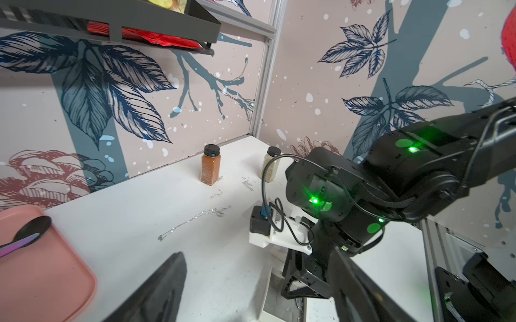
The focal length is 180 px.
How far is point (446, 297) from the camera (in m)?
0.383
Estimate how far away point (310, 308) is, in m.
0.325
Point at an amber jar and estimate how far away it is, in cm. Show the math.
Pixel: (210, 164)
Opposite edges: (208, 184), (212, 144)
Size in the image = √((212 − 208)² + (184 − 144)²) = 40 px
True size ≈ 11.3 cm
Depth = focal length × true size / size in the image = 180 × 11.3 / 40 = 50.9 cm
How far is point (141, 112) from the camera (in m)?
0.486
